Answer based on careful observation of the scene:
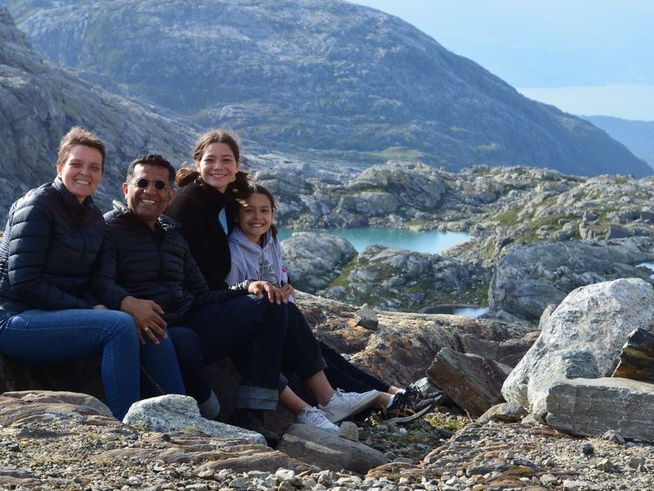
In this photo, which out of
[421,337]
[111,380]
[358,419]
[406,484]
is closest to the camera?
[406,484]

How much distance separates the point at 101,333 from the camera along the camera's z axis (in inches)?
477

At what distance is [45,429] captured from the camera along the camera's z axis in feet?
33.9

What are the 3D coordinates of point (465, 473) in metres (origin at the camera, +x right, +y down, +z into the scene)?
(1.58, 2.59, 10.62)

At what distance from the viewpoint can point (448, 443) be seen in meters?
12.3

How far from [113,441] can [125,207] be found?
13.7 feet

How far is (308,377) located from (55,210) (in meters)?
4.35

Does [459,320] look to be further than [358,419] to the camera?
Yes

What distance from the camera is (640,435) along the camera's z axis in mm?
11913

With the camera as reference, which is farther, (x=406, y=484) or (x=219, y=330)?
(x=219, y=330)

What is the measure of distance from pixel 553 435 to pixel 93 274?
6.55 meters

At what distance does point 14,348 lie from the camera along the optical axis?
1267cm

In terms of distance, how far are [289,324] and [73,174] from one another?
3.66 meters

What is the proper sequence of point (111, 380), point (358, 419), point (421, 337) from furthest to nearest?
1. point (421, 337)
2. point (358, 419)
3. point (111, 380)

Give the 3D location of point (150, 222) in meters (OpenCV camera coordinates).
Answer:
(-2.48, -0.32, 13.22)

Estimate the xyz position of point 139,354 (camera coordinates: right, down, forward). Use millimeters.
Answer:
(-2480, 1442, 12475)

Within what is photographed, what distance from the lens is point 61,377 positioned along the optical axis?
1374cm

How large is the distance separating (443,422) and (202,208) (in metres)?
4.99

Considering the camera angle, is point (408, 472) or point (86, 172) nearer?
point (408, 472)

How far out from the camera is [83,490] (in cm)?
862

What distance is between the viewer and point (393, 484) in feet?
32.1

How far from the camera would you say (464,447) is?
11980mm

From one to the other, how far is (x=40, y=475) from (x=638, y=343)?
26.4 ft
